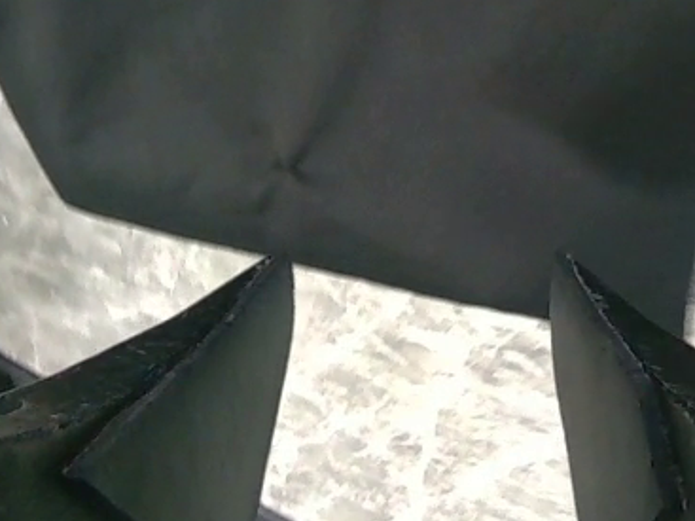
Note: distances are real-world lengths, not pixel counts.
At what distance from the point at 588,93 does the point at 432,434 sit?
0.173 m

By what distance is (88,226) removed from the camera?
13.70 inches

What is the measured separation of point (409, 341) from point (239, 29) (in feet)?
0.438

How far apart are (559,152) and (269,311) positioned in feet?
0.345

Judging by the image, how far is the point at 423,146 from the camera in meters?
0.214

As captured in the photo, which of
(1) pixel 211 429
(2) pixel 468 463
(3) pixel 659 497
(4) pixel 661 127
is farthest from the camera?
(2) pixel 468 463

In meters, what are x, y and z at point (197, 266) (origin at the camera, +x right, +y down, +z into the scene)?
(-0.062, 0.002, 0.326)

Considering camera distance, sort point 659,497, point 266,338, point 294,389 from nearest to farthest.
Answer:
1. point 659,497
2. point 266,338
3. point 294,389

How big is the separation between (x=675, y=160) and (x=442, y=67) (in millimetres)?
68

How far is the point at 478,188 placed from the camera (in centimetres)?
21.6

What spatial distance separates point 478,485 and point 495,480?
0.035 ft

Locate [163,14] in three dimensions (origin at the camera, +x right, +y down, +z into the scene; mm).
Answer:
(-55, -74, 224)

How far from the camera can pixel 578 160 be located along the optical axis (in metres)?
0.201

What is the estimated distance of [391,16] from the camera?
19.9 centimetres

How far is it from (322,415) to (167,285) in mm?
90

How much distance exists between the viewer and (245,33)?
0.218 metres

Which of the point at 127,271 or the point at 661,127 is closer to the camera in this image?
the point at 661,127

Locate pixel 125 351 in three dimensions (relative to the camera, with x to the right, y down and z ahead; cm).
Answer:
(-2.8, 1.1, 10.3)

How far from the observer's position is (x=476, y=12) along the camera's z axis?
0.192m

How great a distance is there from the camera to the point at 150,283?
351mm

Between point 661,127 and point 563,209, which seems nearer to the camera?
point 661,127

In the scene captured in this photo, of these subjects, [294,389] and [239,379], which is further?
[294,389]

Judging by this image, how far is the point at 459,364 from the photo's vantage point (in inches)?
11.14
